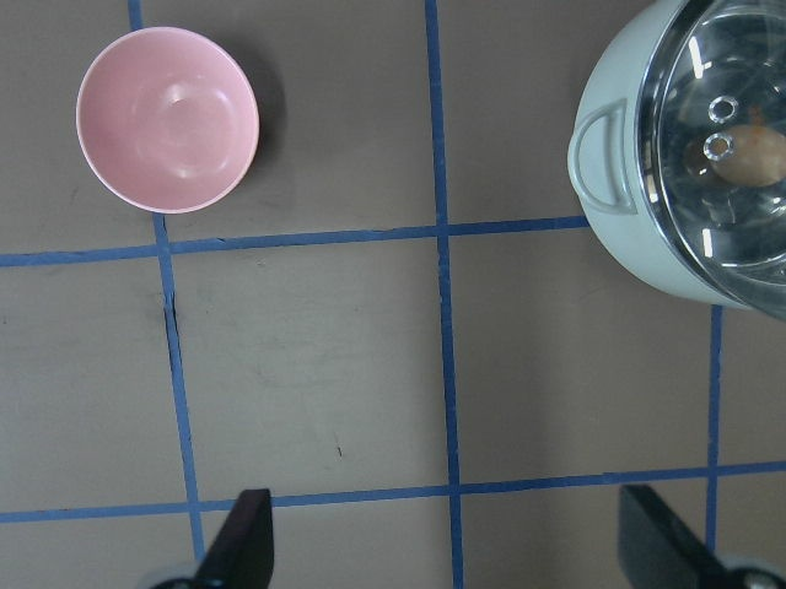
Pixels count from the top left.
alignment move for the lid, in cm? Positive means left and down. -22.6, -13.7
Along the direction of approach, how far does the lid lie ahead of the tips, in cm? 28.5
